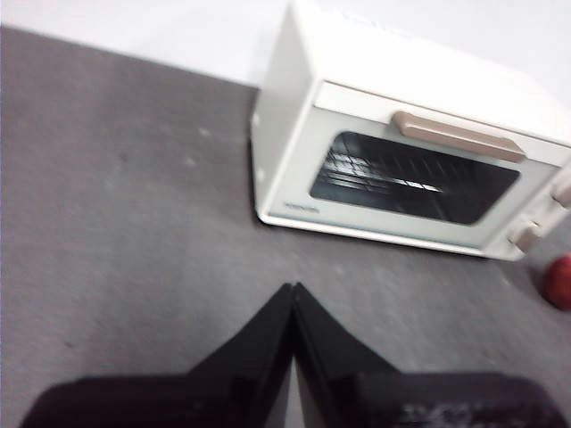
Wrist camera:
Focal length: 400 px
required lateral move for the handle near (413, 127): Right.
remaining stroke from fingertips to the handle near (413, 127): 0.249 m.
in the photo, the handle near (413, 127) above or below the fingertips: Above.
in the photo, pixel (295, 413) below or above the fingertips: Below.
